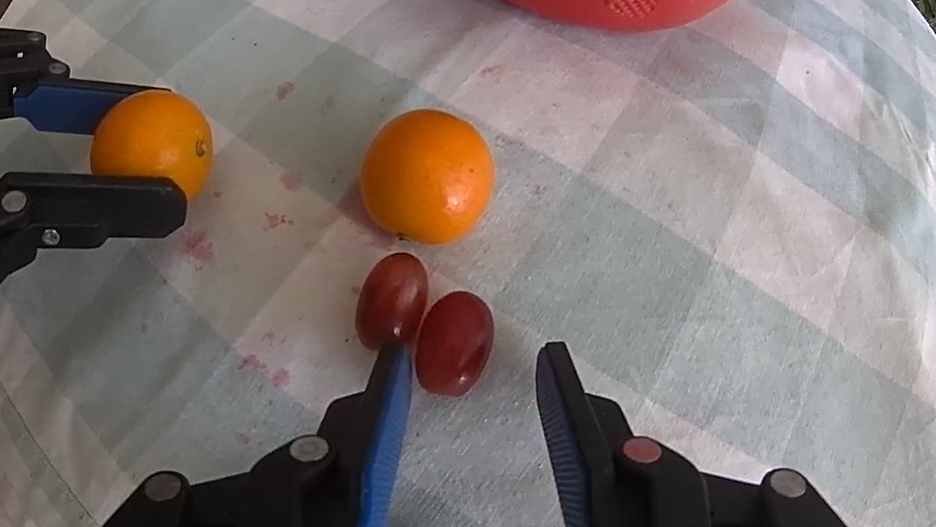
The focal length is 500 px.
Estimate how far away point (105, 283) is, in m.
0.135
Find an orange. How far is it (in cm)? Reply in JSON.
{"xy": [428, 167], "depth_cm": 12.6}
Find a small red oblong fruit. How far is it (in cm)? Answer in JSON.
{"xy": [456, 339], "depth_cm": 12.2}
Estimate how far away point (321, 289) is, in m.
0.141
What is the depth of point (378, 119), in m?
0.167
